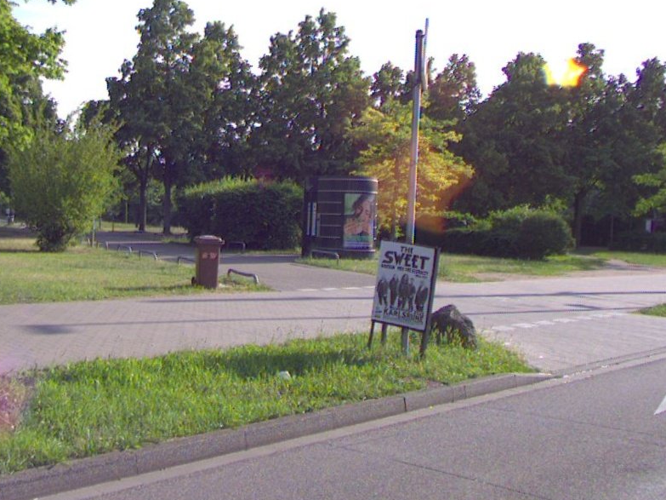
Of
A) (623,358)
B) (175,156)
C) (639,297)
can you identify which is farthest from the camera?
(175,156)

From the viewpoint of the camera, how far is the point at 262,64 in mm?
57062

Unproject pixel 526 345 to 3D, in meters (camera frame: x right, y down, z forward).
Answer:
(2.31, 1.14, 11.31)

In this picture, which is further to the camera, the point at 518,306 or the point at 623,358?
the point at 518,306

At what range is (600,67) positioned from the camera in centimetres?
6014

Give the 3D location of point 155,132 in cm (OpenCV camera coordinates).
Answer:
(-1032, -663, 4866)

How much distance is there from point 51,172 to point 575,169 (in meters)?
42.4

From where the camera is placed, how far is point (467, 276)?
72.9ft

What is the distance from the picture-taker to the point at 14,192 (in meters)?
26.6

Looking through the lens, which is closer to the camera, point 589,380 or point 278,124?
point 589,380

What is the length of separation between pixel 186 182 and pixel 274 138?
6.27 metres

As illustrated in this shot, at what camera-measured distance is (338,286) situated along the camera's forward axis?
54.5 feet

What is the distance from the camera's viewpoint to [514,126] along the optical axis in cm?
5612

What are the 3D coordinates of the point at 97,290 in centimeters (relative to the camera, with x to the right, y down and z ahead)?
(-369, 63, 1296)

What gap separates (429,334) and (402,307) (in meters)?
0.40

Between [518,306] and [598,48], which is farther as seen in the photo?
[598,48]

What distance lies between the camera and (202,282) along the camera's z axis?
49.5 feet

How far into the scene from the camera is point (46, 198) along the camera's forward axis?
26450 mm

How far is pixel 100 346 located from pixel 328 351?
233cm

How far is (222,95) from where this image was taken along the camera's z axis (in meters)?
48.5

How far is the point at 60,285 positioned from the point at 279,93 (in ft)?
130

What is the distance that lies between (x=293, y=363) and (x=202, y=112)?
41.3 meters

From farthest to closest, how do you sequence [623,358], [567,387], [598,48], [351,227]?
[598,48] > [351,227] > [623,358] > [567,387]
